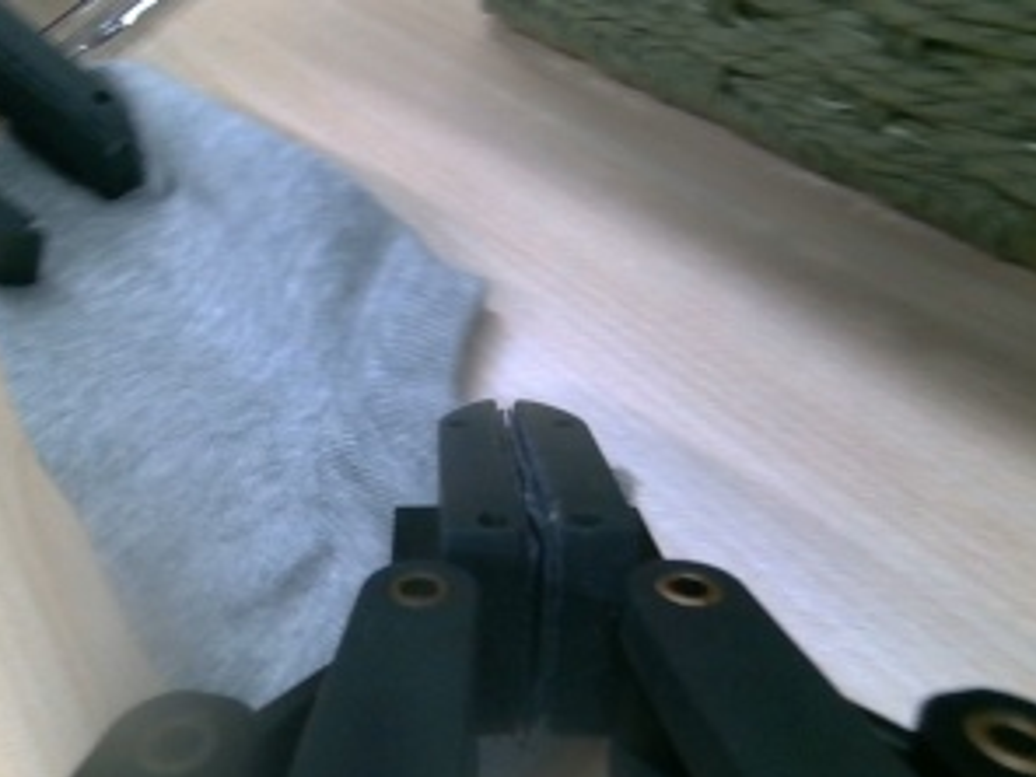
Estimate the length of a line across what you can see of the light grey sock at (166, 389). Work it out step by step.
Physical size ≈ 7.6 cm
Edge pixels: (83, 515), (318, 162)
Size in the image = √((318 − 83)² + (515 − 162)²) = 424 px
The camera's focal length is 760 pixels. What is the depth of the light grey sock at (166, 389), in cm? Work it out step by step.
Depth = focal length × physical size ÷ size in the image = 760 × 7.6 ÷ 424 = 13.6 cm
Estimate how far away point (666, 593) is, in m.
0.067
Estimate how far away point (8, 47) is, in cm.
15.0
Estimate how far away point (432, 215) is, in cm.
14.5
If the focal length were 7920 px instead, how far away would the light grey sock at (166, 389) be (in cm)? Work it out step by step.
Depth = focal length × physical size ÷ size in the image = 7920 × 7.6 ÷ 424 = 142.0 cm
